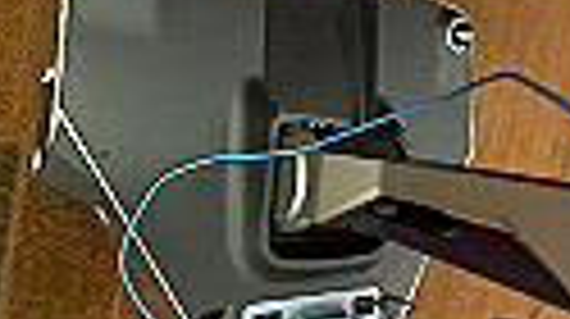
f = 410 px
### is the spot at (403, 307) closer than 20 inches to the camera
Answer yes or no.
No

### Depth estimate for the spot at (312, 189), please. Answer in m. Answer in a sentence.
The distance between the lens and the spot at (312, 189) is 0.433 meters.

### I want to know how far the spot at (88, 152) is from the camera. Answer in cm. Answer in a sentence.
Looking through the camera, the spot at (88, 152) is about 42.3 centimeters away.

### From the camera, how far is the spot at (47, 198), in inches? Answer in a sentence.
From the viewpoint of this photo, the spot at (47, 198) is 27.1 inches away.

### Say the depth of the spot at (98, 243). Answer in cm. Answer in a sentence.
From where the picture was taken, the spot at (98, 243) is about 73.3 centimeters away.

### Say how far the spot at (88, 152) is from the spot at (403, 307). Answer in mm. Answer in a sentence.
The direct distance between the spot at (88, 152) and the spot at (403, 307) works out to 489 millimeters.

